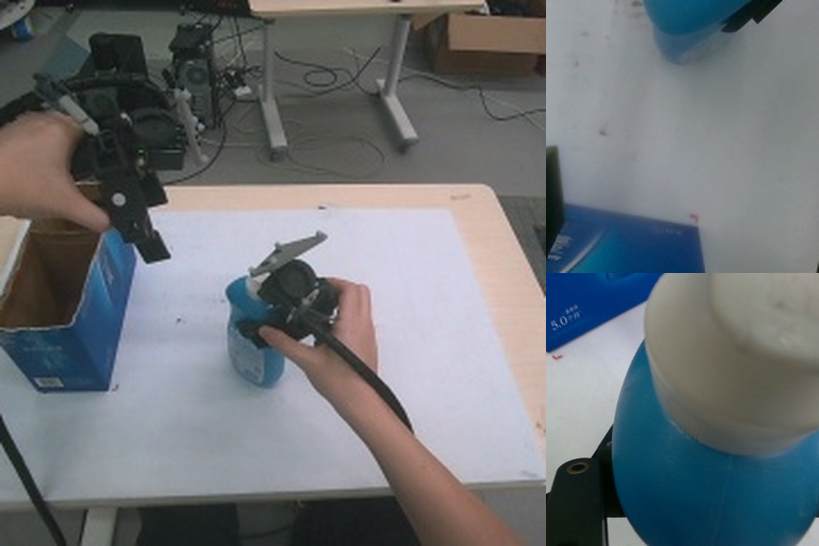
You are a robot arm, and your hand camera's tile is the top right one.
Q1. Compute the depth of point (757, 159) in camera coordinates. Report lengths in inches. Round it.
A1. 15 inches

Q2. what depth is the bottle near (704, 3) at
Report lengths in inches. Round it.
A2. 8 inches

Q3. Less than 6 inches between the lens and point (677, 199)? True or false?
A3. False

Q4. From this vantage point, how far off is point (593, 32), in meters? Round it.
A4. 0.36 meters

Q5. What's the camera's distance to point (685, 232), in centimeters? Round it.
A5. 36 centimeters

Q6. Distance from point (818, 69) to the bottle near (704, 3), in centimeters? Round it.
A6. 22 centimeters

